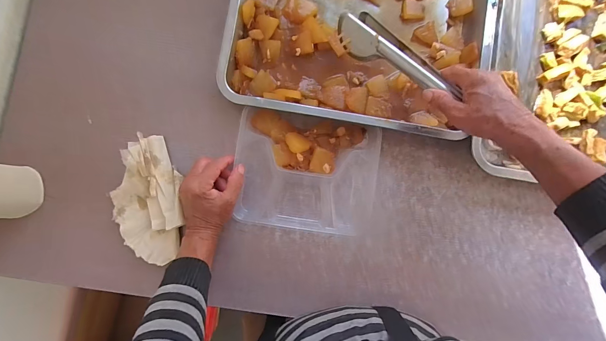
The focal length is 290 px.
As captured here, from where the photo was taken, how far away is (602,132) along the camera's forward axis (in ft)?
1.605

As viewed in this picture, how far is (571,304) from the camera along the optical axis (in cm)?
46.7

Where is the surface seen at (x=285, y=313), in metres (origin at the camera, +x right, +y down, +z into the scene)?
(-0.026, 0.217, 0.445)

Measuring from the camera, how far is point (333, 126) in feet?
1.512

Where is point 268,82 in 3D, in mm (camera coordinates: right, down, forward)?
(-54, -137, 458)

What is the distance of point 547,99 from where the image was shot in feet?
1.537

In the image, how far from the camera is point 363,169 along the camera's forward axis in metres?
0.461

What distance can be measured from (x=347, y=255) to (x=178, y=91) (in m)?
0.372

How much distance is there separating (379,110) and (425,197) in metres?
0.158

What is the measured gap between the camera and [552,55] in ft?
1.559

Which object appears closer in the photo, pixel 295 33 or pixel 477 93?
pixel 477 93

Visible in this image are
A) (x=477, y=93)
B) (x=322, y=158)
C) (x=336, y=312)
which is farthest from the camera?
(x=322, y=158)

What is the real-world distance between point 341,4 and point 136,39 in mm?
336

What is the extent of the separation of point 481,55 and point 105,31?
1.891 feet

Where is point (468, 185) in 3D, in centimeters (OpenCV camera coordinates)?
(26.6, 2.5, 47.3)

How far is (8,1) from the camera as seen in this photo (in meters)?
0.445

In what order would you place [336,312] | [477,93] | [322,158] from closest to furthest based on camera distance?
[477,93]
[336,312]
[322,158]

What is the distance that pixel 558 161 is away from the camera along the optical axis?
28.2 centimetres

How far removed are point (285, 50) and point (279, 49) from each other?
0.41 inches

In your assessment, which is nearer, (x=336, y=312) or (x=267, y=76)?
(x=336, y=312)

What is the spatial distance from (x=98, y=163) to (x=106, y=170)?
16mm

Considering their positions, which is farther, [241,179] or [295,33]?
[295,33]

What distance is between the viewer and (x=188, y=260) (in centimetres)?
36.6
